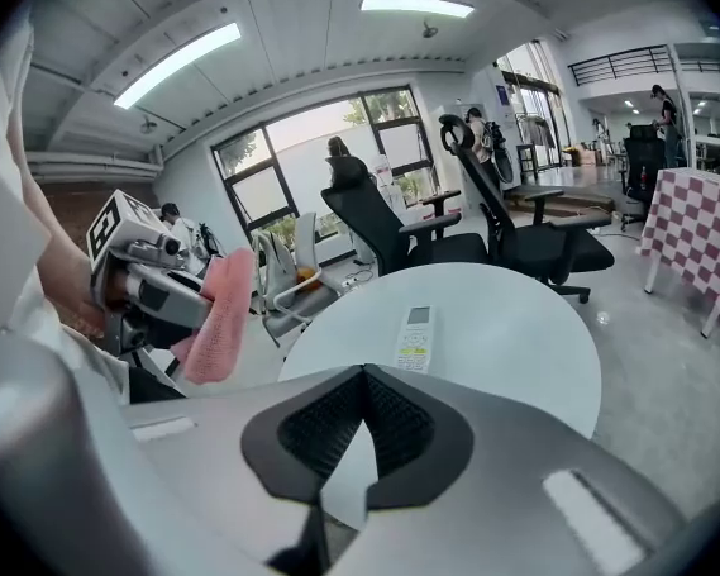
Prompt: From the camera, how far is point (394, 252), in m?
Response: 1.02 m.

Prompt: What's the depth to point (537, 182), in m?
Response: 2.60 m.

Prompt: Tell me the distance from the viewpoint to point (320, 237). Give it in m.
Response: 3.17 m.

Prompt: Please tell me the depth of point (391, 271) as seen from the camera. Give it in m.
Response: 0.97 m.

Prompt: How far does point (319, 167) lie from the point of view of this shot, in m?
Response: 2.70 m.

